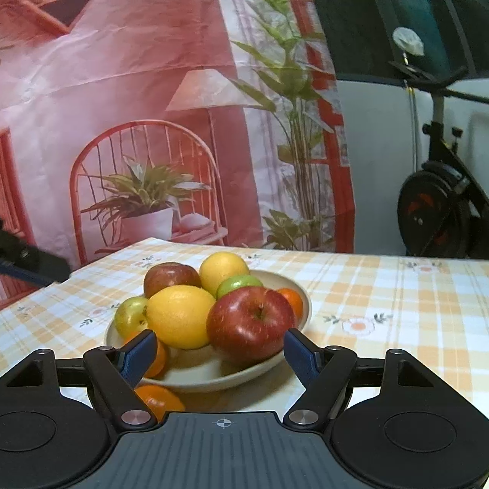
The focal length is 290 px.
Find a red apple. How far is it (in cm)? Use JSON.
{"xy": [247, 324], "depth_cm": 18.9}
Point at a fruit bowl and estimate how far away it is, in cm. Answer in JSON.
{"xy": [192, 371], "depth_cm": 22.3}
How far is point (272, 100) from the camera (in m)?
0.75
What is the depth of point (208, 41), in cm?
63.3
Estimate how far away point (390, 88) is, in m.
1.11
